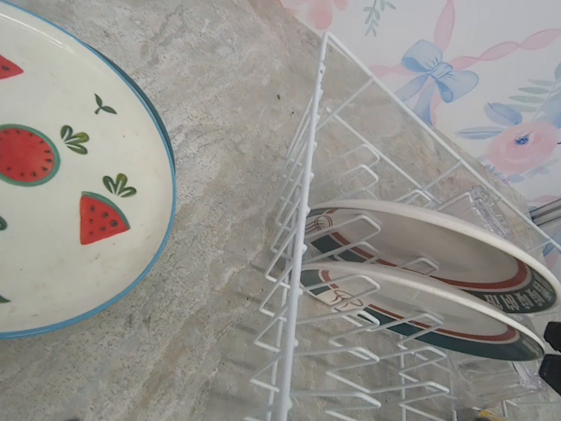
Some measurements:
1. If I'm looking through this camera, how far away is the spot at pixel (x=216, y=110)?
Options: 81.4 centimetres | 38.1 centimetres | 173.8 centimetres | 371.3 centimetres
38.1 centimetres
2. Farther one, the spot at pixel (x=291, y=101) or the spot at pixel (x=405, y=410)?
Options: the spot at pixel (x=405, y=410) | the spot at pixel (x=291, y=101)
the spot at pixel (x=291, y=101)
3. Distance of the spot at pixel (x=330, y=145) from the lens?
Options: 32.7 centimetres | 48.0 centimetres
48.0 centimetres
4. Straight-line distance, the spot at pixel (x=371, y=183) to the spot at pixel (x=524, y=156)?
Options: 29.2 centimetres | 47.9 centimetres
47.9 centimetres
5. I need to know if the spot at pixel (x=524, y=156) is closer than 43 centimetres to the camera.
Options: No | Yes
No
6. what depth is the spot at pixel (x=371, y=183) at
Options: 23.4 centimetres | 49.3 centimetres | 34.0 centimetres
49.3 centimetres
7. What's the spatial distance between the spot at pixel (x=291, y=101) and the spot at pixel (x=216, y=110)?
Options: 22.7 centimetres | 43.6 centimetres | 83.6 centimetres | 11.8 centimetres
11.8 centimetres
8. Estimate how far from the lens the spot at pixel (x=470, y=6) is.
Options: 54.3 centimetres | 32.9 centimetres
54.3 centimetres
